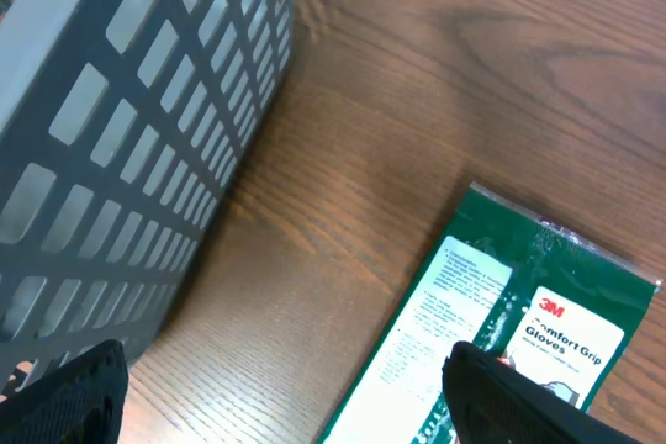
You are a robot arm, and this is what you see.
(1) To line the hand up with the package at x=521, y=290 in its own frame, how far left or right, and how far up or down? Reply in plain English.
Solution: It's 6.7 inches right and 3.7 inches down.
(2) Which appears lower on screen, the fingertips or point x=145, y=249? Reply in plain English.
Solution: In the image, the fingertips appear lower than point x=145, y=249.
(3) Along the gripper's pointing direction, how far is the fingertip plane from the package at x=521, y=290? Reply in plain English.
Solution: The package at x=521, y=290 is 6.3 inches ahead.
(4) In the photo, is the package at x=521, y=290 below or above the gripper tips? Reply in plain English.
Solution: In the photo, the package at x=521, y=290 is above the gripper tips.
